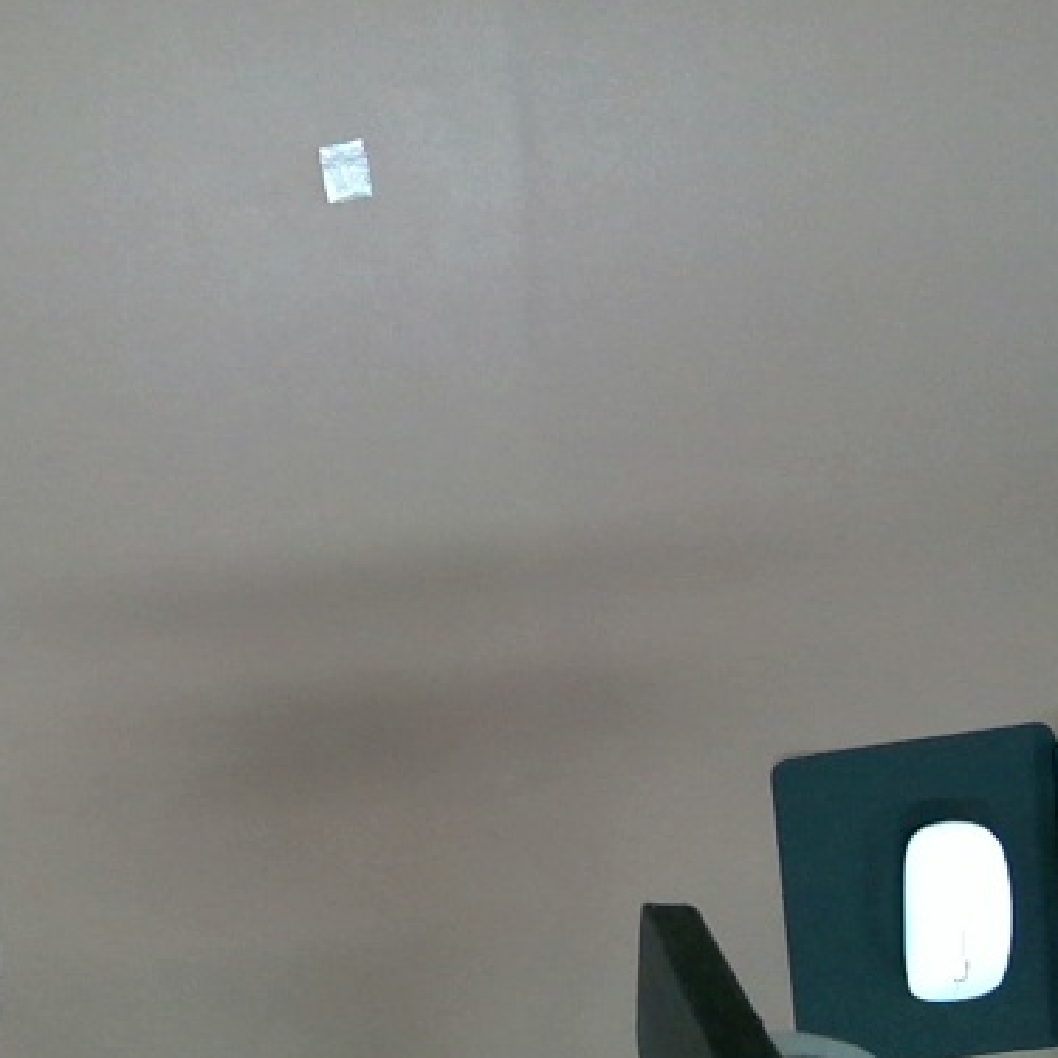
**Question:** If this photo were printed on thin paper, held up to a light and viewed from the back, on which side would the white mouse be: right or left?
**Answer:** left

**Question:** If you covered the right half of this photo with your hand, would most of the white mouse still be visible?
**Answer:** no

